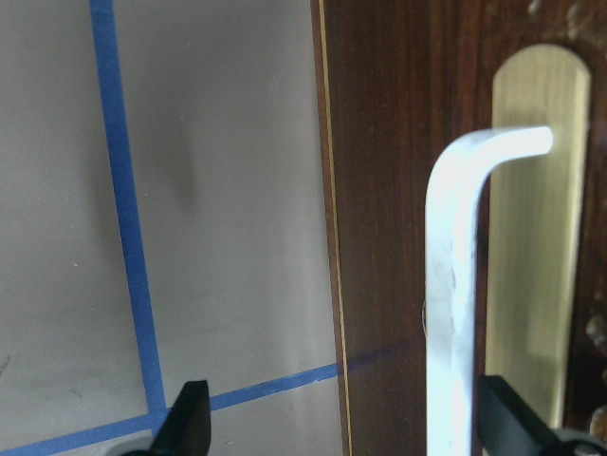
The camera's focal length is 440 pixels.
Estimate how far from the lens the pale bent handle at 451,286 is. (in mm) Answer in a sentence.
Answer:
Looking through the camera, the pale bent handle at 451,286 is about 117 millimeters away.
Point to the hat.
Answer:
I can't tell, because I don't see any hat.
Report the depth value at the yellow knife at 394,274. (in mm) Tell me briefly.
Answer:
I don't see a yellow knife.
